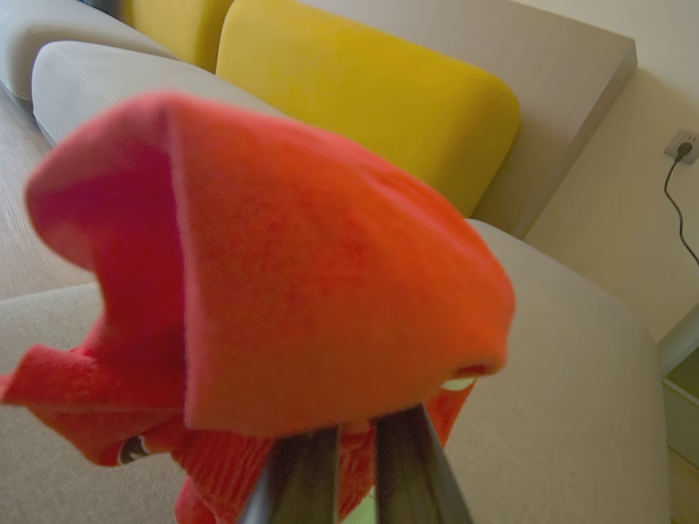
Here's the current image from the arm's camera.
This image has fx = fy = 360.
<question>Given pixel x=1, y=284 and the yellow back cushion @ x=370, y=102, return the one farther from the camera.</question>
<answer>the yellow back cushion @ x=370, y=102</answer>
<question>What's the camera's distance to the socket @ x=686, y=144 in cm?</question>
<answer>~93.8 centimetres</answer>
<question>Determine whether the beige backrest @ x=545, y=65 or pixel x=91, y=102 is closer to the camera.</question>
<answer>pixel x=91, y=102</answer>
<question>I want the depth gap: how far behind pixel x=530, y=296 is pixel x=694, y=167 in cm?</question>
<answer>~39.2 centimetres</answer>
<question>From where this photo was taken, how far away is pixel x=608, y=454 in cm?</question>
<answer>~31.4 centimetres</answer>
